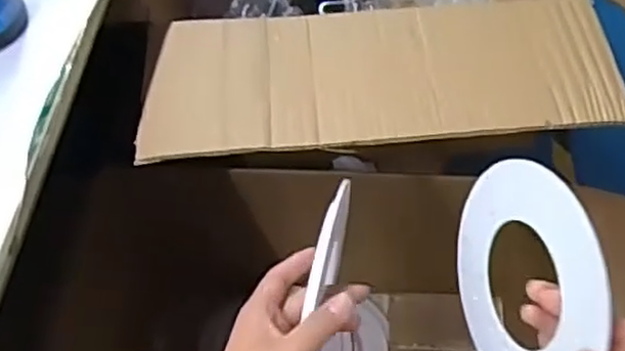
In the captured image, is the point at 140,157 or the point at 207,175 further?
the point at 207,175

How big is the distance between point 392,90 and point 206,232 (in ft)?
1.917

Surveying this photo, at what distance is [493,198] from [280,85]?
0.262m

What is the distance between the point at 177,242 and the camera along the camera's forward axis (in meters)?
1.182

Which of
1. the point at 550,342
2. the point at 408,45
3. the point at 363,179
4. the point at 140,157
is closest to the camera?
the point at 550,342

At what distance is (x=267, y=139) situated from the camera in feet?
2.199

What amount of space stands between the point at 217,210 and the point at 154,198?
0.362ft

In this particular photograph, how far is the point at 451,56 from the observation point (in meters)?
0.726

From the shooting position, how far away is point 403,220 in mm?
1010

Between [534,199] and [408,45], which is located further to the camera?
[408,45]

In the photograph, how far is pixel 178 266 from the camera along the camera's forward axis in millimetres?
1191

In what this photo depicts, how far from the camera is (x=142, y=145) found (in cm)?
68.5

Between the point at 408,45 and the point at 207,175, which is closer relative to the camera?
the point at 408,45

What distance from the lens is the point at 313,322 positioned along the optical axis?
0.494 m

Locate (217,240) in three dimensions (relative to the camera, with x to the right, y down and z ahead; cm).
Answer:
(-16.0, 11.1, 121.5)

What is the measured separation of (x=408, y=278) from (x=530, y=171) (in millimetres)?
541

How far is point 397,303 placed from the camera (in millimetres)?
1219

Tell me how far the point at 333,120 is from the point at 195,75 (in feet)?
0.521

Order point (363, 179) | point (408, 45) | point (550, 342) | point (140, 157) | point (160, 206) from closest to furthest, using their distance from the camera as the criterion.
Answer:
point (550, 342)
point (140, 157)
point (408, 45)
point (363, 179)
point (160, 206)

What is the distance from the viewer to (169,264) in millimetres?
1184

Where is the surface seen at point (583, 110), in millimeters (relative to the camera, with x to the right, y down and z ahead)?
(270, -65, 673)

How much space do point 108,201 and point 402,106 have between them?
0.578 meters

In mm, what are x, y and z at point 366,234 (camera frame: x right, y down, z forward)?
(82, 88, 1035)
